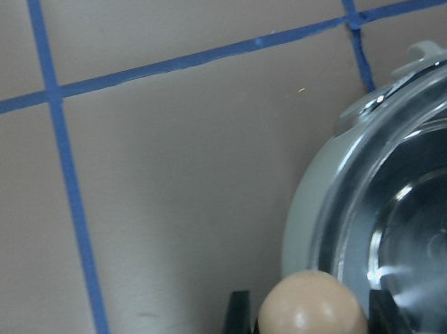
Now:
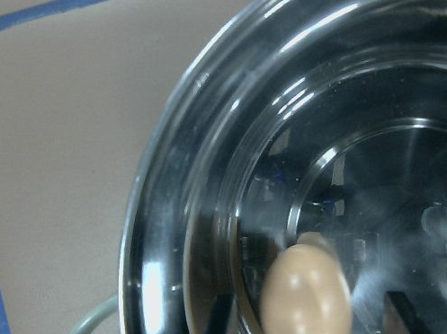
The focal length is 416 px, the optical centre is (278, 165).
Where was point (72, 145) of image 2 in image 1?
[175, 183]
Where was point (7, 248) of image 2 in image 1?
[117, 273]
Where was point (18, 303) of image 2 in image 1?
[126, 322]
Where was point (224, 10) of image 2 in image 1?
[303, 73]
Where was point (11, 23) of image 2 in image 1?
[121, 80]
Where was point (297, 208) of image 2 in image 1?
[381, 235]
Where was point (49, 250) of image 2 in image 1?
[154, 274]
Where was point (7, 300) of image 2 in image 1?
[116, 319]
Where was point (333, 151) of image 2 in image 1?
[407, 189]
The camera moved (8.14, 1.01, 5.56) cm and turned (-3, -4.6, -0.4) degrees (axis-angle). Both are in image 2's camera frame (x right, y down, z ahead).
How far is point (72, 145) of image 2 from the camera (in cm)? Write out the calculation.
Match in image 1: (175, 183)
Lens distortion: small
Corrected for the turn = (175, 183) rotated by (3, 4.6, 0.4) degrees = (210, 160)
Shift in x = 210 − 72 = 138 px
Pixels from centre = 210 − 278 = -68 px
Depth = (focal length × move right − pixels from centre × move ahead) / shift = (416 × 8.14 − (-68) × 5.56) / 138 = (3386.24 − (-378.08)) / 138 = 3764.32 / 138 = 27.3 cm
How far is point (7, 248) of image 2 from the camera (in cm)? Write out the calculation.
Match in image 1: (117, 273)
Lens distortion: small
Corrected for the turn = (117, 273) rotated by (3, 4.6, 0.4) degrees = (155, 246)
Shift in x = 155 − 7 = 148 px
Pixels from centre = 155 − 278 = -123 px
Depth = (focal length × move right − pixels from centre × move ahead) / shift = (416 × 8.14 − (-123) × 5.56) / 148 = (3386.24 − (-683.88)) / 148 = 4070.12 / 148 = 27.5 cm
